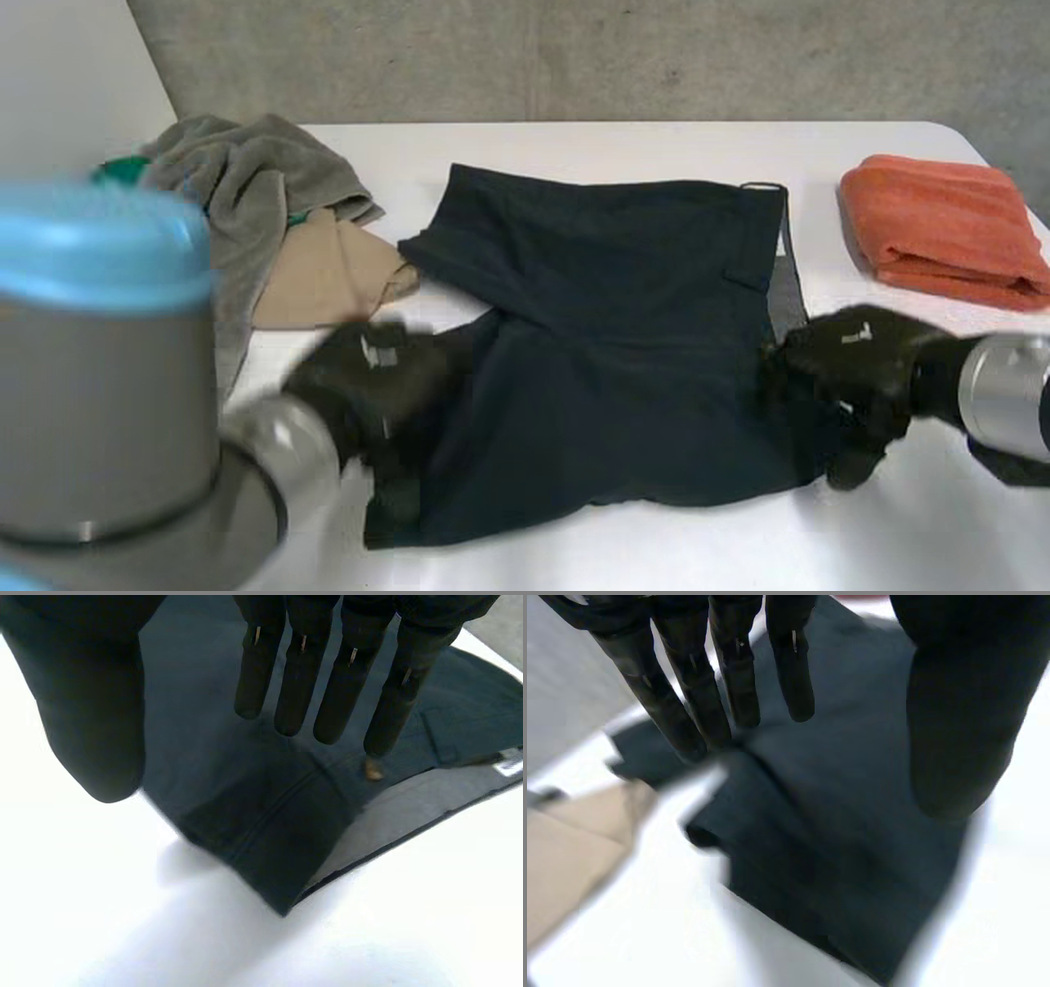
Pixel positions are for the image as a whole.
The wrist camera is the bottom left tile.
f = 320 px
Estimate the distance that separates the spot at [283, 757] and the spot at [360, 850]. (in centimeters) 10.5 centimeters
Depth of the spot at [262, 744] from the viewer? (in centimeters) 29.6 centimeters
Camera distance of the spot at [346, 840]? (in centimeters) 27.1 centimeters
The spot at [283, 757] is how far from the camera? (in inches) 11.5 inches
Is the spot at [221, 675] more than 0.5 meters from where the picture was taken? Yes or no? No
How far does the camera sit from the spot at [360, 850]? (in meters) 0.271 meters
